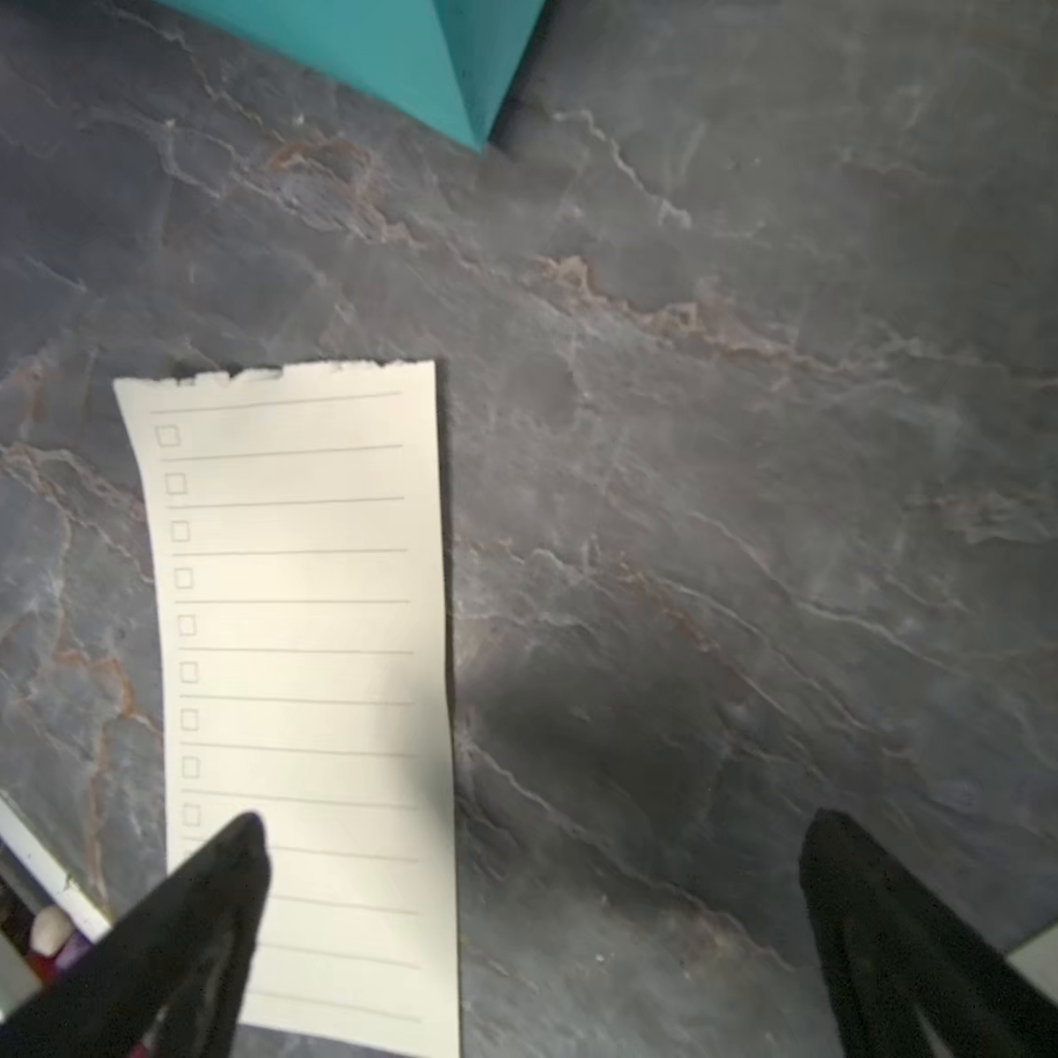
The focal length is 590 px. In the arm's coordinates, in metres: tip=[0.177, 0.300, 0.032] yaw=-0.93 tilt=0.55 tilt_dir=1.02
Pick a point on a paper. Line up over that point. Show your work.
Paper: pixel (286, 468)
Where the gripper would land: (564, 792)
Offset right in the image ≈ -0.062 m
Offset up in the image ≈ 0.060 m
Image right, in the arm's axes = (cos(yaw), sin(yaw)) = (cos(-0.93), sin(-0.93)) = (0.598, -0.802)
Image up, in the arm's axes = (-sin(yaw), cos(yaw)) = (0.802, 0.598)
Move = offset right * image right + offset up * image up = -0.062 * (0.598, -0.802) + 0.060 * (0.802, 0.598) = (0.011, 0.086) m
Target = tip + move = (0.177, 0.300) + (0.011, 0.086) = (0.188, 0.386) m
Distance to move = sqrt(0.011^2 + 0.086^2) = 0.087 m
Lined up to begin with (within 0.02 m)? 0.087 >= 0.02, so no
